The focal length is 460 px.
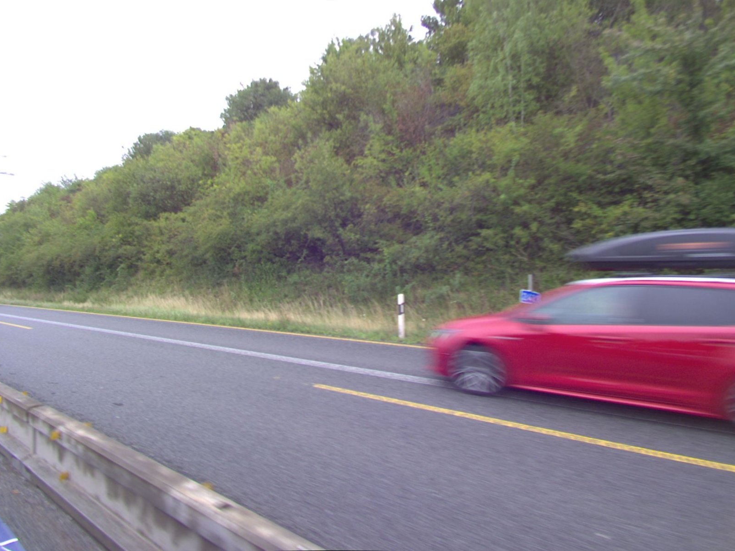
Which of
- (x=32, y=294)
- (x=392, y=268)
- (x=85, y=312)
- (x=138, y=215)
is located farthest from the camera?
(x=32, y=294)

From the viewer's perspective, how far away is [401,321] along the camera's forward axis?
40.2 feet

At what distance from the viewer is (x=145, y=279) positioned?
24.6 m

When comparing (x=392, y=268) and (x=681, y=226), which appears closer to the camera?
(x=681, y=226)

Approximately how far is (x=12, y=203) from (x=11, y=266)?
36.6 meters

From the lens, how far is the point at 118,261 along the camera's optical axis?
27.2 m

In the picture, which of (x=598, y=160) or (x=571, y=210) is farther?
(x=571, y=210)

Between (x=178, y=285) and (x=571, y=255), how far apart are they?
17.9 metres

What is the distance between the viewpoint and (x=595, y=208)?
1124 centimetres

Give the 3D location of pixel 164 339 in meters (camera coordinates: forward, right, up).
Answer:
(11.03, -5.03, -1.55)

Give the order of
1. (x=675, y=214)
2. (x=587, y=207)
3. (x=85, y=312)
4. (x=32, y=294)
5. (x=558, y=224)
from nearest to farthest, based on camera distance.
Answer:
(x=675, y=214)
(x=587, y=207)
(x=558, y=224)
(x=85, y=312)
(x=32, y=294)

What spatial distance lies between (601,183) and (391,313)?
6193 millimetres

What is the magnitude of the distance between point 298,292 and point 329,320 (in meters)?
4.14

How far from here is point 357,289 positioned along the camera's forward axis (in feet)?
49.5

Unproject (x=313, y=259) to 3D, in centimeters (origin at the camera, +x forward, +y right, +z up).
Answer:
(1759, -209, 59)

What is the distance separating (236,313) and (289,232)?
3631 mm

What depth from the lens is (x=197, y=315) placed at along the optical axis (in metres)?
16.4

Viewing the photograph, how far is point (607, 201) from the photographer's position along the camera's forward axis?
1193cm

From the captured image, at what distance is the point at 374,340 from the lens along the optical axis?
35.0 feet

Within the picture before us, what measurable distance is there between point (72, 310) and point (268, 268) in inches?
472

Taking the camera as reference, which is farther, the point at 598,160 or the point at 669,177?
the point at 598,160

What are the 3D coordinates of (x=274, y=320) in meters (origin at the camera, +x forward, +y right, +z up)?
(13.95, -2.87, -1.36)

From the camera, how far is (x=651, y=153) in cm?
1079
